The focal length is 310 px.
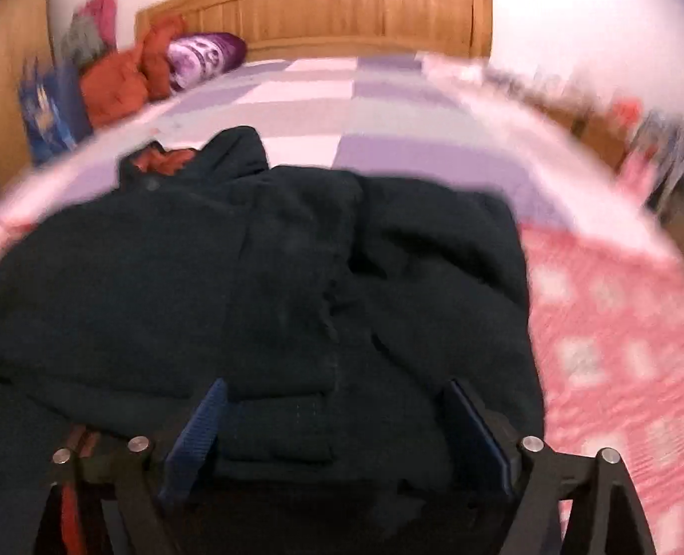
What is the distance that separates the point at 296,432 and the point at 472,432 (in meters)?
0.064

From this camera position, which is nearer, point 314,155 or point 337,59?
point 314,155

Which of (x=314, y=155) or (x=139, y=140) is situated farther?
(x=139, y=140)

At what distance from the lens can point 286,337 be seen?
0.420 ft

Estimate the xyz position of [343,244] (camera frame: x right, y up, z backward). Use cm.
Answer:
(0.1, 1.7, -15.6)

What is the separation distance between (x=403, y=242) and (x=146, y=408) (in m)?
0.151

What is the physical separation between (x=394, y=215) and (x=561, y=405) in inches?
6.46

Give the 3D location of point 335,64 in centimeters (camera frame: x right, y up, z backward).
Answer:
(-3.3, 99.8, -117.4)

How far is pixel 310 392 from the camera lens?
0.116 metres

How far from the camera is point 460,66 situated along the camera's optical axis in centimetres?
119.6

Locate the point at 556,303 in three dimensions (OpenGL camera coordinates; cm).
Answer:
(18.4, -1.9, -21.5)

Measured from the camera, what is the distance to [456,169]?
1.267 ft

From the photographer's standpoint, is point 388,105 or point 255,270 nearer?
point 255,270

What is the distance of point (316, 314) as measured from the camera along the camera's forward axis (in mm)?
133

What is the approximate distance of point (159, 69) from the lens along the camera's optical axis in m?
0.838

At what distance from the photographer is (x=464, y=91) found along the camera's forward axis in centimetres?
91.9

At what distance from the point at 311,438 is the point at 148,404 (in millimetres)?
76

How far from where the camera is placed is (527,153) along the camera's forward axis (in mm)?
490

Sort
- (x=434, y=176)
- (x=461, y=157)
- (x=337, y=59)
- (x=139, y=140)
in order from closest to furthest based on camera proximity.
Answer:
(x=434, y=176) < (x=461, y=157) < (x=139, y=140) < (x=337, y=59)

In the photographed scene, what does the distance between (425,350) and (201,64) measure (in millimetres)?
1421

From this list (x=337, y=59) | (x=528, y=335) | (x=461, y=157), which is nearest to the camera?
(x=528, y=335)

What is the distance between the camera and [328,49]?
126.8 centimetres

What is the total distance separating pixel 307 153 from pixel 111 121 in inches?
37.21
